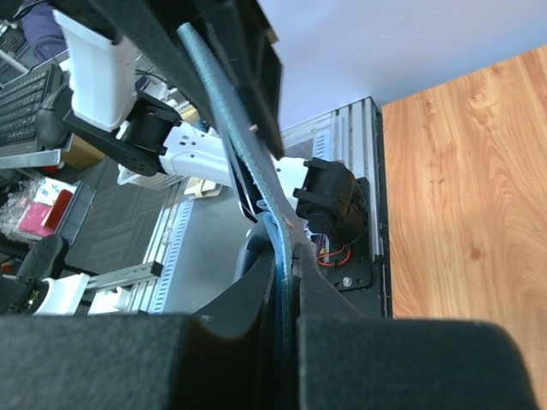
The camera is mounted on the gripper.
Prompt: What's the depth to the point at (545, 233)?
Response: That's 41.3 cm.

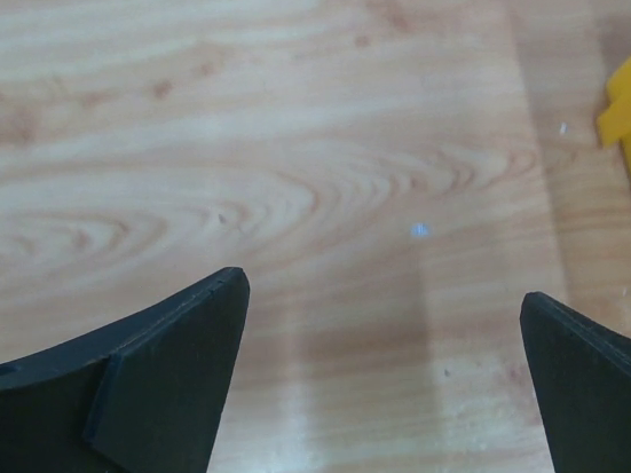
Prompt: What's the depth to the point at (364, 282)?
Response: That's 21.1 cm.

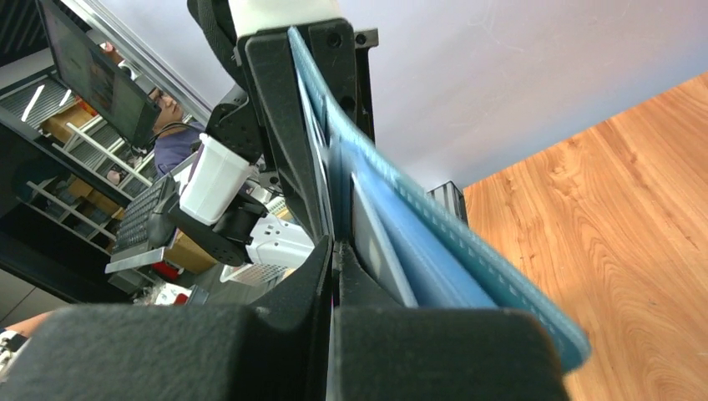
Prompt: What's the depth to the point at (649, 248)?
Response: That's 41.6 cm.

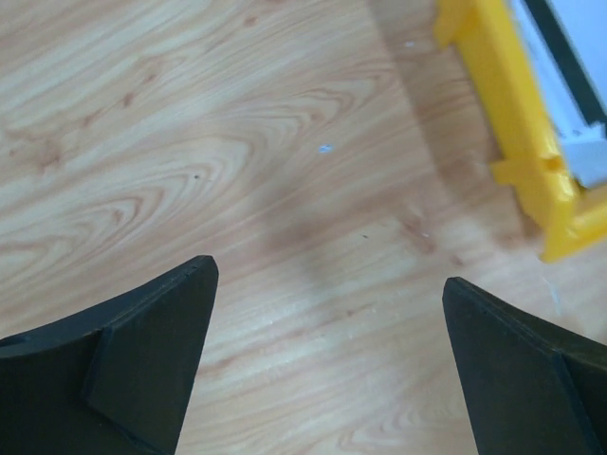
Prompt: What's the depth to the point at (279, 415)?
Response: That's 27.6 cm.

